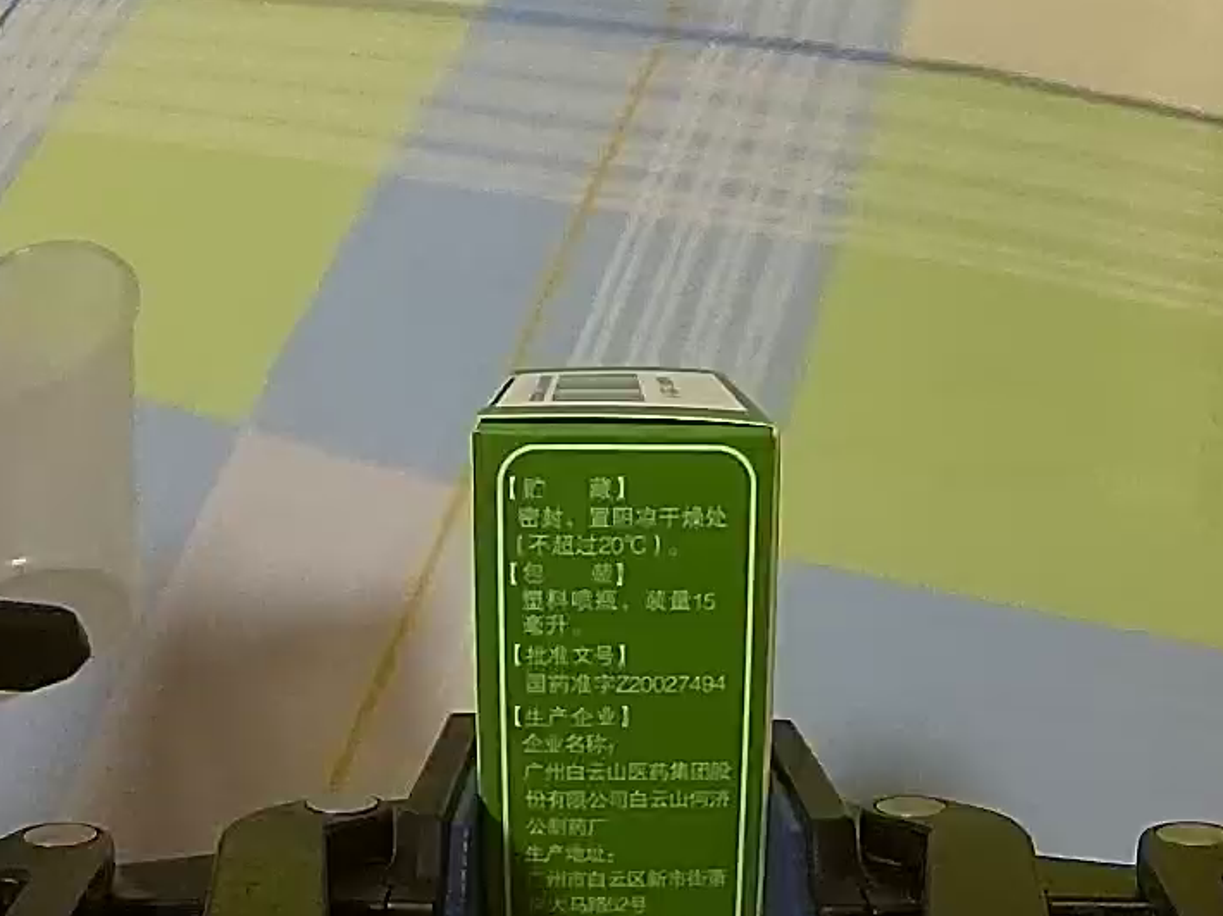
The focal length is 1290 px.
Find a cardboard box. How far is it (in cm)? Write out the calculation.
Location: (620, 489)
Edge pixels: (479, 738), (767, 738)
Size in pixels = 767 - 479 = 288 px
Real size ~ 2.6 cm
Distance = focal length * real size / size in pixels = 1290 * 2.6 / 288 = 11.6 cm
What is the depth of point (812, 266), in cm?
35.6
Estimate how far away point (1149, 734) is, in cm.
27.6
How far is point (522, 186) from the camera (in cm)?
38.7
